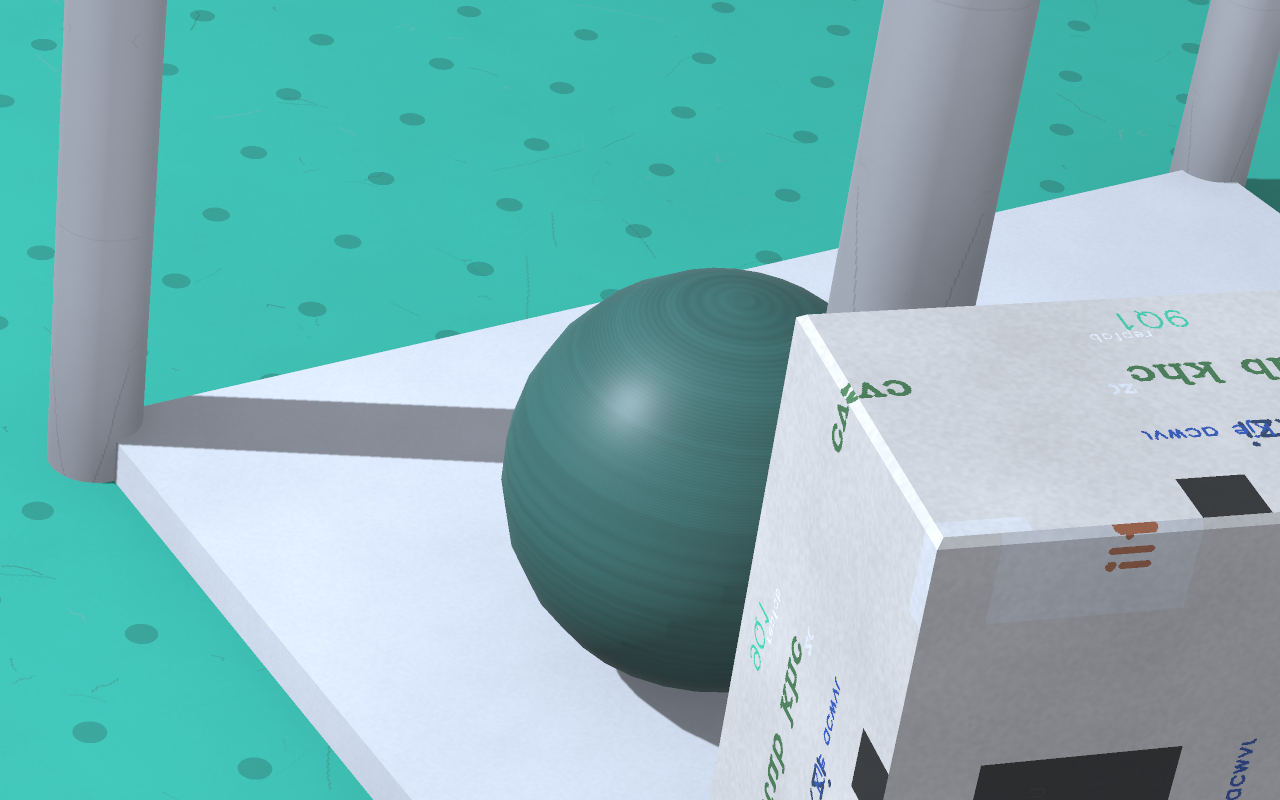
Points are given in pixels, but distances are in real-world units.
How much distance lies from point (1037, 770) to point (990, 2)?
80 millimetres

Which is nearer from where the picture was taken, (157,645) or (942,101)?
(942,101)

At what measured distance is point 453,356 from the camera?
61.8 centimetres

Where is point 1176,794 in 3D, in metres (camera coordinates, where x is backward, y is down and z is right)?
(-0.339, 0.039, 0.054)

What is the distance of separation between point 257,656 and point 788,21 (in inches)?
10.63

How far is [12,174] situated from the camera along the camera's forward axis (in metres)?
0.668

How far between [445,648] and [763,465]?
0.236ft

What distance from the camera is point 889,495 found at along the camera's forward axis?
0.321 metres

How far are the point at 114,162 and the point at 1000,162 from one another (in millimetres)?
224

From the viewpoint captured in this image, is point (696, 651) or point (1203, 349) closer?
point (1203, 349)

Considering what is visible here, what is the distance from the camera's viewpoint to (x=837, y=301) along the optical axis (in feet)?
1.235

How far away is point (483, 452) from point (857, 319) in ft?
0.841

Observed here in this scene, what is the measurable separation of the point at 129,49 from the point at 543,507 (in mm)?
101

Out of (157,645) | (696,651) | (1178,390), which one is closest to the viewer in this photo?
(1178,390)

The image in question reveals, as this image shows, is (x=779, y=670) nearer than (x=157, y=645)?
Yes

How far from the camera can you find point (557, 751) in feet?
1.728

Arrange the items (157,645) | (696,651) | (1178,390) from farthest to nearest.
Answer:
1. (157,645)
2. (696,651)
3. (1178,390)

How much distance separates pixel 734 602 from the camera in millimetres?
507

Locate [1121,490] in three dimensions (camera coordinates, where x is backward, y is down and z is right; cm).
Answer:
(-32.2, 0.9, 4.6)

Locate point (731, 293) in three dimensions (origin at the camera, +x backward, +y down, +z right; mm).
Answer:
(-518, -16, 14)

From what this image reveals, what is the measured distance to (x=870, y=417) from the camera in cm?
32.7

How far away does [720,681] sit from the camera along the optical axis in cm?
52.2

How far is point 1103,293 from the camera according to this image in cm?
66.7
